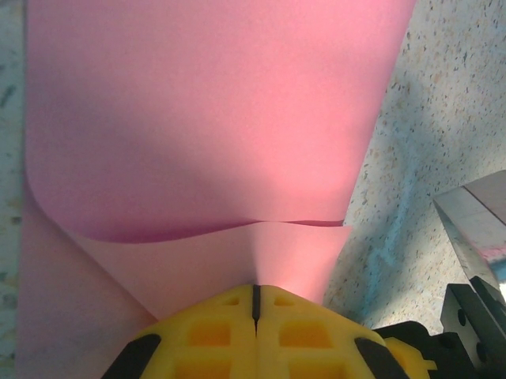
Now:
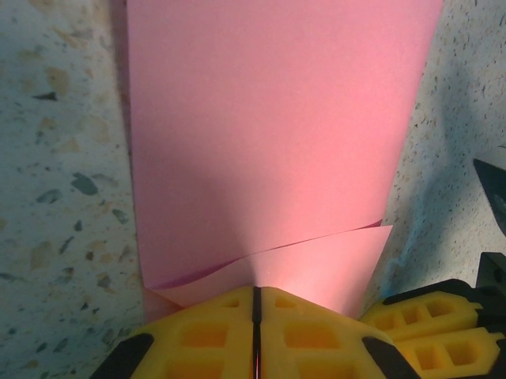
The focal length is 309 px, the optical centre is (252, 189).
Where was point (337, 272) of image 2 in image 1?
[289, 261]
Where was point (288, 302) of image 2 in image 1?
on the gripper
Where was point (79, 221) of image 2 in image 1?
out of view
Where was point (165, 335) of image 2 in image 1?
on the gripper
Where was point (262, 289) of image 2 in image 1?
on the gripper
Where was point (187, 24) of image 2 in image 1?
out of view
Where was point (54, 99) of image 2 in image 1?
out of view
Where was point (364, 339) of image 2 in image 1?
on the gripper
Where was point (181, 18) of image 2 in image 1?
out of view
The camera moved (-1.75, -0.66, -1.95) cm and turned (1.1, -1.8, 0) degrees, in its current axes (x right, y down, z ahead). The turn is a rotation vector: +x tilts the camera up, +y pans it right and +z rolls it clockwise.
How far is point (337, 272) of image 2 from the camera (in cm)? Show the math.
Same point in image 1: (289, 261)
Lens distortion: small
With the camera's turn undone = (289, 261) rotated by (-1.1, 1.8, 0) degrees = (299, 268)
Shift in x = 299 - 337 = -38 px
Pixels from centre = 299 - 252 = 47 px
Depth = (focal length × move right - pixels from centre × move ahead) / shift = (309 × (-1.75) - 47 × (-1.95)) / (-38) = (-540.75 - (-91.65)) / (-38) = -449.1 / (-38) = 11.8 cm
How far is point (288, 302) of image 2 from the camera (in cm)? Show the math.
Same point in image 1: it moves with the camera, so can't triangulate
Depth by eye ≈ 7.8 cm
